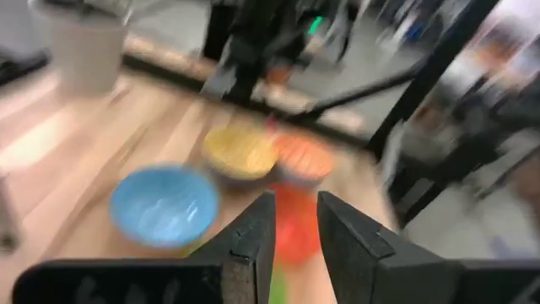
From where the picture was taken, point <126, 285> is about 4cm away.
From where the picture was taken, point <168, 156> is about 46cm away.
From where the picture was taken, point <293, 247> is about 41cm away.
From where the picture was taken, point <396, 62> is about 488cm away.
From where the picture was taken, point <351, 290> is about 7cm away.
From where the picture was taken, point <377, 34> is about 510cm away.
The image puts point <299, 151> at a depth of 53cm.
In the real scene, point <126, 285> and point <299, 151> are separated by 50cm, point to point.
